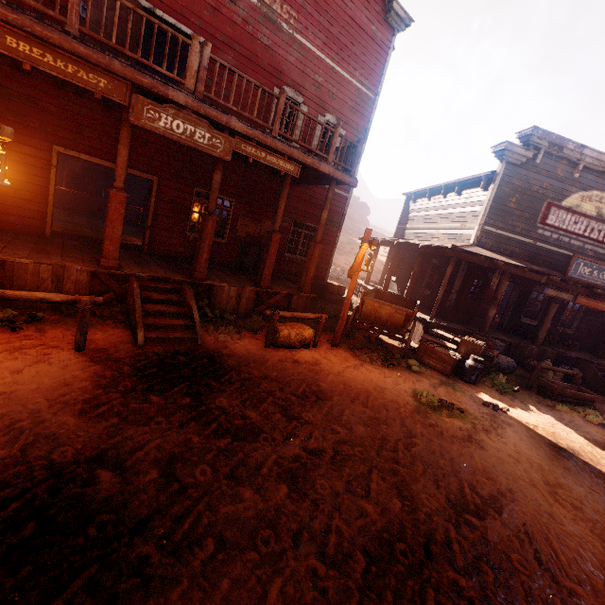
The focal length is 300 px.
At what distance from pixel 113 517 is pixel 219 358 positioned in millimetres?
3542

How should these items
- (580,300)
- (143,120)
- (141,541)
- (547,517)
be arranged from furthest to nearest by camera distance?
(580,300), (143,120), (547,517), (141,541)

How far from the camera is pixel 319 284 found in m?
14.4

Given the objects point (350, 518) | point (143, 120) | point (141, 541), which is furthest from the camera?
point (143, 120)

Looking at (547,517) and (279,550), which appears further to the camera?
(547,517)

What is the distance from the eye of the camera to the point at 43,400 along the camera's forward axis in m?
3.72

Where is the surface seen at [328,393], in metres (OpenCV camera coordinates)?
(0.50, 1.77, 5.86)

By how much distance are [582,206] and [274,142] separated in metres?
13.6

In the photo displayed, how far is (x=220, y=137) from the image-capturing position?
21.9 ft

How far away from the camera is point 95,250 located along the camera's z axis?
7.98 metres

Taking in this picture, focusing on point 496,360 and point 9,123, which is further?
point 496,360

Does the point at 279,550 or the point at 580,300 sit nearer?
the point at 279,550

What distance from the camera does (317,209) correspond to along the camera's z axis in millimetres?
12797

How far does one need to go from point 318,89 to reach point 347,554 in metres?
13.1

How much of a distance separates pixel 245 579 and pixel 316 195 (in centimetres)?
1214

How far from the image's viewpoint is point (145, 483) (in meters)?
3.02

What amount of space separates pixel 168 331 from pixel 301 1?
37.0 ft

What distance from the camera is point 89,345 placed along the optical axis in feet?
17.3

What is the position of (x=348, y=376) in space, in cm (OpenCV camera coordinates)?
(104, 169, 689)

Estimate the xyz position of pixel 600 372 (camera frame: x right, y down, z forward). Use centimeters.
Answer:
(1179, 278, 1195)

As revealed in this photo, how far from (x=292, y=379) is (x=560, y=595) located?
432 centimetres

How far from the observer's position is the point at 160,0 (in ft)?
25.7

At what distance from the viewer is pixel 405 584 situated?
2727 millimetres
